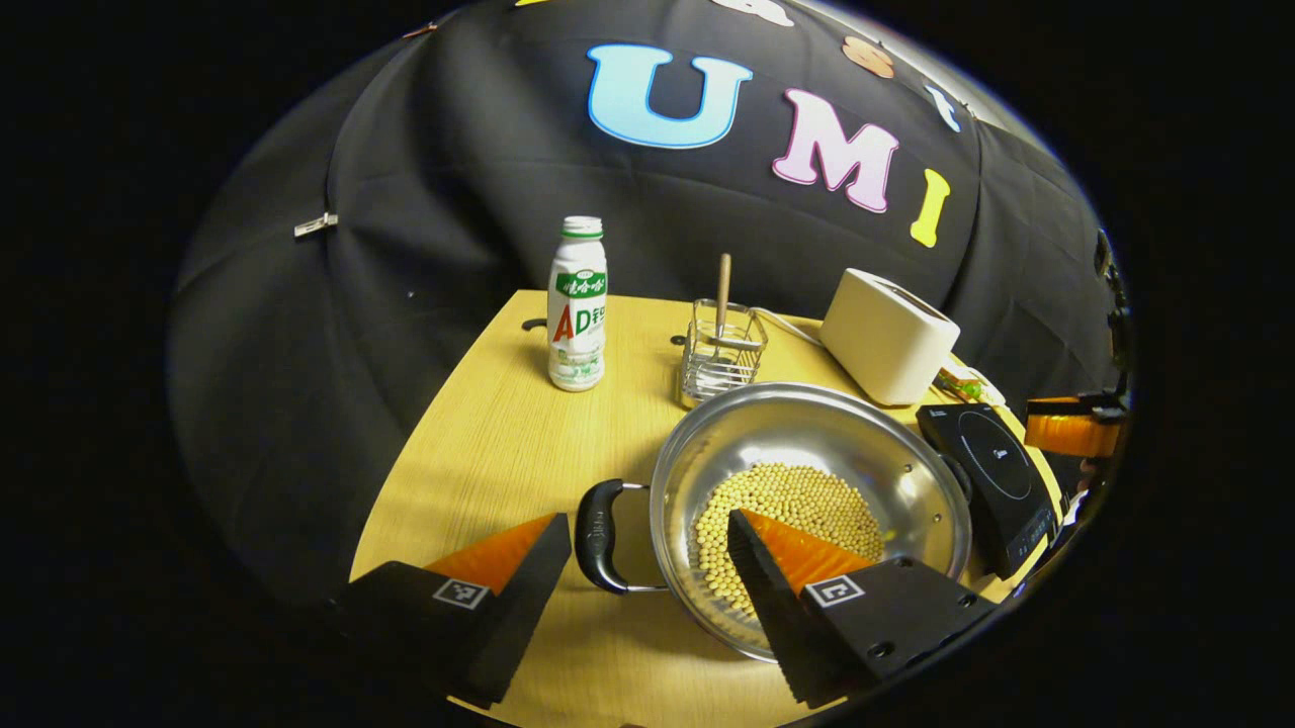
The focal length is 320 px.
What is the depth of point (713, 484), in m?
0.254
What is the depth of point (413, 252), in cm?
47.5
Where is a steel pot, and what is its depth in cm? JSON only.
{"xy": [809, 425], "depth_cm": 28.7}
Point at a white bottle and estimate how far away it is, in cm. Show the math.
Location: (577, 303)
Endpoints: (548, 302), (605, 304)
Apparent span = √((605 − 548)² + (304 − 302)²) = 57 px
True span ≈ 5.4 cm
Depth = focal length × true span / apparent span = 320 × 5.4 / 57 = 30.3 cm
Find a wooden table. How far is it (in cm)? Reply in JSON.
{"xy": [506, 445], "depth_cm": 26.0}
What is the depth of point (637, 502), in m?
0.234
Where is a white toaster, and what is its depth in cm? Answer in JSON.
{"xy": [885, 334], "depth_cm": 37.8}
